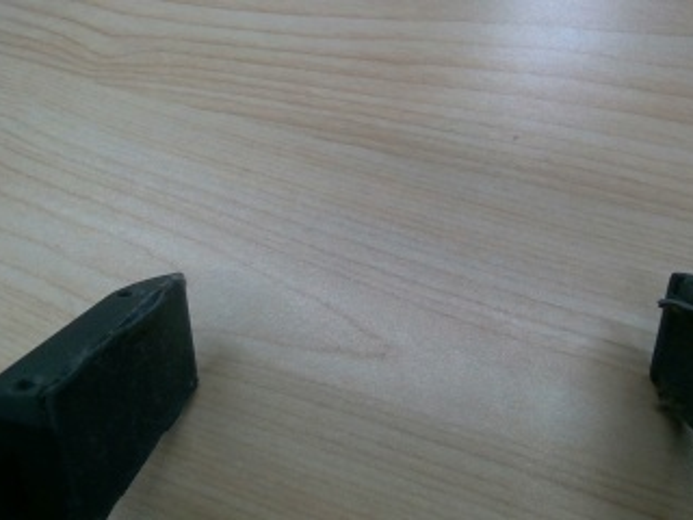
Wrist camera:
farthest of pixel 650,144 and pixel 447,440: pixel 650,144
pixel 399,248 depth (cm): 11
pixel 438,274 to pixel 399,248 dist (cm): 1
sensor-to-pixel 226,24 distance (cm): 15
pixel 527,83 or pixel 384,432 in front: pixel 384,432
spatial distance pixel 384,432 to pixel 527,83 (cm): 10
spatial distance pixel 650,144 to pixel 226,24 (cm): 13
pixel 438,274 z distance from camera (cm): 11
